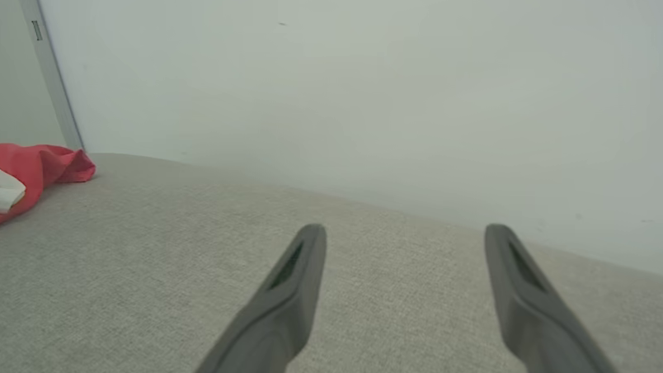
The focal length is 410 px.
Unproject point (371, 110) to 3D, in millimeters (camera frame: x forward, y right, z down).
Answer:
(543, 55, -101)

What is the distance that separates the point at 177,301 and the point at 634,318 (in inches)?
11.33

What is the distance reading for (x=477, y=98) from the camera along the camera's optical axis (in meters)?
0.456

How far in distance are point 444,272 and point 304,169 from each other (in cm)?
39.5

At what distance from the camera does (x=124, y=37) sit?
30.66 inches

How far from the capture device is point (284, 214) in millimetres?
384

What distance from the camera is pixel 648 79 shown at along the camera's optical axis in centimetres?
35.2

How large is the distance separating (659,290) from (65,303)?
39.9 cm

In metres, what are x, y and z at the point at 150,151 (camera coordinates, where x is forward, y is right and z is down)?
(0.857, -0.349, -0.067)

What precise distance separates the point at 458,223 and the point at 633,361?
13.30 inches

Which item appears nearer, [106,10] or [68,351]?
[68,351]

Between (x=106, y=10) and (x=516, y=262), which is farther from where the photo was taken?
(x=106, y=10)

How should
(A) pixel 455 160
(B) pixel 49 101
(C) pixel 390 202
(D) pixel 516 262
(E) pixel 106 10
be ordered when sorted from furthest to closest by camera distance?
(B) pixel 49 101 > (E) pixel 106 10 > (C) pixel 390 202 > (A) pixel 455 160 > (D) pixel 516 262

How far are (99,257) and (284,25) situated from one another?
1.282 feet

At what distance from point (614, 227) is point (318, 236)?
446 millimetres

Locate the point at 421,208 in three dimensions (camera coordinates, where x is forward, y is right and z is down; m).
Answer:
(0.546, 0.125, 0.030)

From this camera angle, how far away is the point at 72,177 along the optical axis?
0.479 meters

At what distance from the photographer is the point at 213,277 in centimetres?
28.4

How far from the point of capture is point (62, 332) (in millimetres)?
245

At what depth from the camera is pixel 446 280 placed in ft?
0.875

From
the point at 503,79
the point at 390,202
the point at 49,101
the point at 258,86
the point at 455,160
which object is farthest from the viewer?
the point at 49,101

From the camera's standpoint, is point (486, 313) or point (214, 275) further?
point (214, 275)

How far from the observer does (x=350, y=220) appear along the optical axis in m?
0.366
